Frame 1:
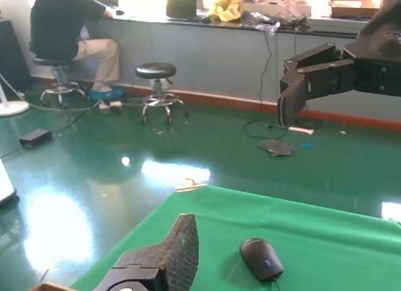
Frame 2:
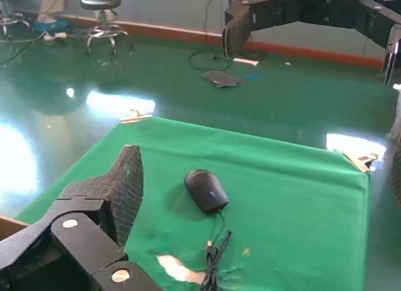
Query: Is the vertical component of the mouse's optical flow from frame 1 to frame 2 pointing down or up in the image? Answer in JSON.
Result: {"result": "up"}
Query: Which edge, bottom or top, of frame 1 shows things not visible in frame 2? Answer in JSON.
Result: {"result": "top"}
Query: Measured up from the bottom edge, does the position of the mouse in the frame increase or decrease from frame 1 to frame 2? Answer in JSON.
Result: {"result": "increase"}
